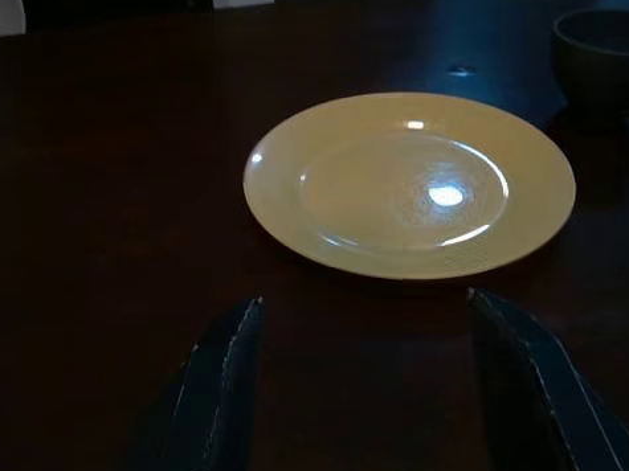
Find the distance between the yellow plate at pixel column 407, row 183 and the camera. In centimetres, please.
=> ~36.1 cm
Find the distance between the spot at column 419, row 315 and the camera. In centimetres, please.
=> ~28.5 cm
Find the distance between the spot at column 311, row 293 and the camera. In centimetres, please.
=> ~30.3 cm
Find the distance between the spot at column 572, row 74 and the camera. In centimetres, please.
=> ~38.4 cm
